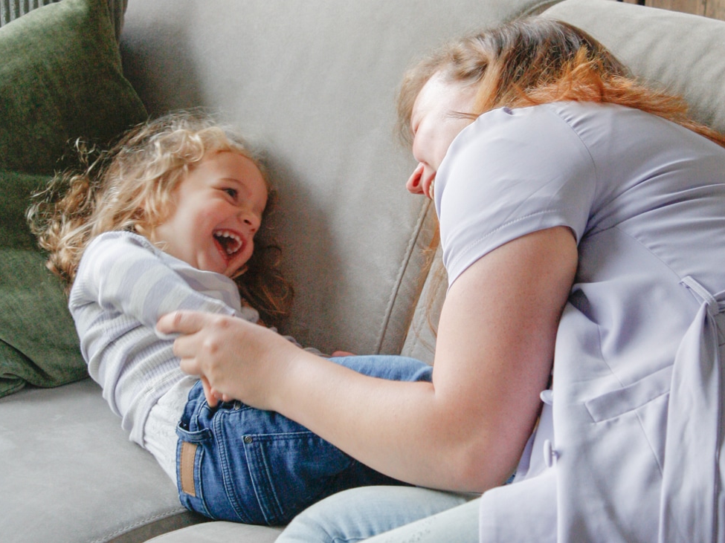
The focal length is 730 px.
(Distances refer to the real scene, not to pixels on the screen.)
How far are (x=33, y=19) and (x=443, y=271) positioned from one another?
99 cm

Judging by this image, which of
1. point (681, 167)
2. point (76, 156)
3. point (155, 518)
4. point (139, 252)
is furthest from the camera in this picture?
point (76, 156)

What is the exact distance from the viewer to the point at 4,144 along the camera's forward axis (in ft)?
4.51

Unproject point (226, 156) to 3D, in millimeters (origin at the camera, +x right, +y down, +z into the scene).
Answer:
(-262, -222, 1410)

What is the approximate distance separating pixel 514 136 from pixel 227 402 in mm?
535

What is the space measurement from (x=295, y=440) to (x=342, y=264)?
0.41 metres

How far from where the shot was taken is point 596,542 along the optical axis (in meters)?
0.60

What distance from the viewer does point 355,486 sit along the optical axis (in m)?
1.03

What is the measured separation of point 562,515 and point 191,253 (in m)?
0.90

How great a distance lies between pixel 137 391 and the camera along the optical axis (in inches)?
45.4

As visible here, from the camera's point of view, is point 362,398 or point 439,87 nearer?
point 362,398

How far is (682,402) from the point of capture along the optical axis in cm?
63

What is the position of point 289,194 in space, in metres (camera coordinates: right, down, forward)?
(-0.14, -0.15, 1.38)

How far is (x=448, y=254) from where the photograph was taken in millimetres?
755

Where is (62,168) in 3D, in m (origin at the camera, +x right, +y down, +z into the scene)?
(-0.60, -0.20, 1.45)

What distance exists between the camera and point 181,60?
1.58 metres

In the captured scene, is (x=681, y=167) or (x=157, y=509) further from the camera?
(x=157, y=509)

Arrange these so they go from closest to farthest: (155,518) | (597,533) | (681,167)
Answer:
(597,533) → (681,167) → (155,518)

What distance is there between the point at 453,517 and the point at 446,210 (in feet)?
1.00

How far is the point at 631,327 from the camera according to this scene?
2.31ft

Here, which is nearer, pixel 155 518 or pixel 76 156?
pixel 155 518

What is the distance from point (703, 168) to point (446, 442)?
398mm

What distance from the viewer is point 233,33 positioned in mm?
1526
